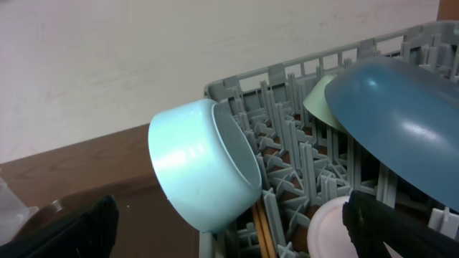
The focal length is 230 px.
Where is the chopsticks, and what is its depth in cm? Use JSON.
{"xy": [265, 229], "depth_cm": 24.0}
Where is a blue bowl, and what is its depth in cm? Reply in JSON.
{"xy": [401, 115], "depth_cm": 17.0}
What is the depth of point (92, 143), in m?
0.61
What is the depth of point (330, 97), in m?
0.23
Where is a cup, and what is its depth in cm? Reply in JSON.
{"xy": [330, 229], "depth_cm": 14.1}
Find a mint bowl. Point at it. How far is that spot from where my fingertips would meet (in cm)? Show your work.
Where the fingertips would meet: pixel (226, 213), depth ≈ 9.5 cm
Mint bowl: pixel (194, 165), depth ≈ 16.1 cm
Forward = object depth − fingertip depth = 16.1 − 9.5 = 6.6 cm
Right of the fingertips ≈ -2.2 cm
Down from the fingertips ≈ -0.9 cm
Total distance = √(forward² + right² + down²) = √(6.6² + (-2.2)² + (-0.9)²) = 7.0 cm
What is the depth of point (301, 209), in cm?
26.0
